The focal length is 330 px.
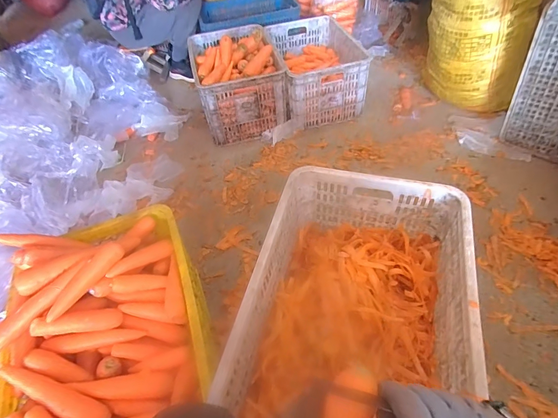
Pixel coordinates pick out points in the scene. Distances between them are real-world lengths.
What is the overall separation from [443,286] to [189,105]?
158.9cm

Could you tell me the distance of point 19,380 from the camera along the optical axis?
622 millimetres

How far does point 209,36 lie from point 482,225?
1540mm

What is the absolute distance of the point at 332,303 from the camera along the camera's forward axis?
0.78 meters

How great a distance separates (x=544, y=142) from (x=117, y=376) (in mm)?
1611

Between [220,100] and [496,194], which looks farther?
[220,100]

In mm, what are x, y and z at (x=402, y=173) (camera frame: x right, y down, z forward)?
(488, -139, 1303)

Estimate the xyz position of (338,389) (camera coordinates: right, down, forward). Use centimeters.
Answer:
(5.3, 16.1, 29.6)

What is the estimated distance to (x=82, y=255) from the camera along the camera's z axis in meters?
0.71

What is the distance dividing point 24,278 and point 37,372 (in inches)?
7.33

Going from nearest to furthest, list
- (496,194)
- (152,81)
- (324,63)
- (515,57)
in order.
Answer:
(496,194), (515,57), (324,63), (152,81)

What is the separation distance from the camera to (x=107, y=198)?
1.30 metres

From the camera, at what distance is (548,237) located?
1.05 m

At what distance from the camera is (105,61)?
5.728ft

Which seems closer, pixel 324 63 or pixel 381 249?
pixel 381 249

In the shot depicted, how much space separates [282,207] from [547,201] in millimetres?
1026

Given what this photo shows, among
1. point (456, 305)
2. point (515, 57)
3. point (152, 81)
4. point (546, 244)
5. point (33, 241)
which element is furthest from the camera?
point (152, 81)

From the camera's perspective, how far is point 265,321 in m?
0.75

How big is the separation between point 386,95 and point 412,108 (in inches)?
6.49

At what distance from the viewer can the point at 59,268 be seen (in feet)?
2.31

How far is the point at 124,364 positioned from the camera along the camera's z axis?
69.9 centimetres

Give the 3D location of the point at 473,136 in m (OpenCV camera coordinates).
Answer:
(0.845, -0.315, 1.428)

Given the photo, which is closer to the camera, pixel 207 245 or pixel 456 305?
pixel 456 305
